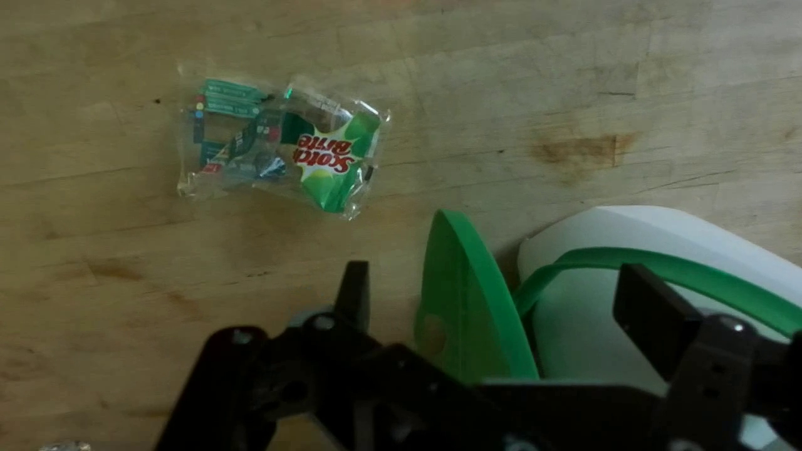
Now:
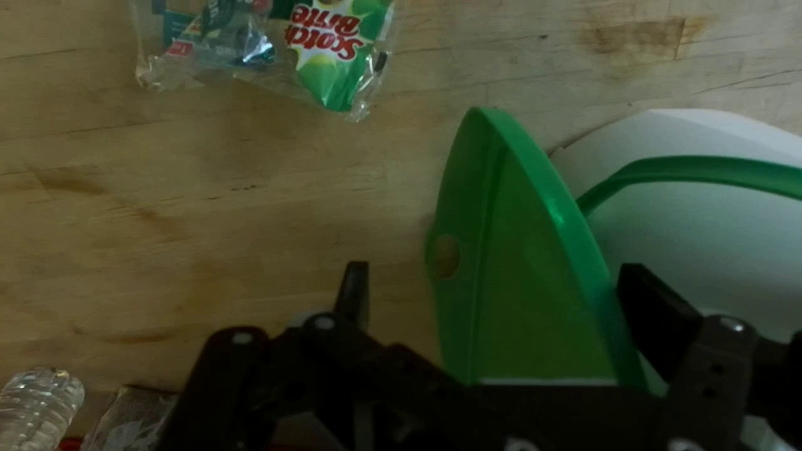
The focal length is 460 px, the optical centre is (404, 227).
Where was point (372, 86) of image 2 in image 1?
[362, 192]
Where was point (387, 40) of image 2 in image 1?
[374, 157]
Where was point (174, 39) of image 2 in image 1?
[208, 160]
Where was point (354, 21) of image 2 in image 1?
[347, 144]
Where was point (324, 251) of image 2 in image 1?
hidden
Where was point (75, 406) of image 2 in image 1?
out of view
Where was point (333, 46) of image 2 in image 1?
[330, 163]
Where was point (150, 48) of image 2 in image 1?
[190, 167]
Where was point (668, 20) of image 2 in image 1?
[602, 137]
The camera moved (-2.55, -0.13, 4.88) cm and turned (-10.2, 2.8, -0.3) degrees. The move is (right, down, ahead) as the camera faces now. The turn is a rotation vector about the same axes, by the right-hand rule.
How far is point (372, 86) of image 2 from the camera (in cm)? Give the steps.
Match in image 1: (362, 192)
Lens distortion: small
With the camera's turn undone = (362, 192) rotated by (10.2, -2.8, 0.3) degrees = (338, 107)
Parallax in x = 338 - 372 = -34 px
Pixels from centre = 338 - 404 = -66 px
Depth = (focal length · move right - pixels from centre · move ahead) / parallax = (460 · (-2.55) - (-66) · 4.88) / (-34) = (-1173 - (-322.08)) / (-34) = -850.92 / (-34) = 25.0 cm
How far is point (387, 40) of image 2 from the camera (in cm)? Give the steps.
Match in image 1: (374, 157)
Lens distortion: small
With the camera's turn undone = (374, 157) rotated by (10.2, -2.8, 0.3) degrees = (350, 69)
Parallax in x = 350 - 387 = -37 px
Pixels from centre = 350 - 404 = -54 px
Depth = (focal length · move right - pixels from centre · move ahead) / parallax = (460 · (-2.55) - (-54) · 4.88) / (-37) = (-1173 - (-263.52)) / (-37) = -909.48 / (-37) = 24.6 cm
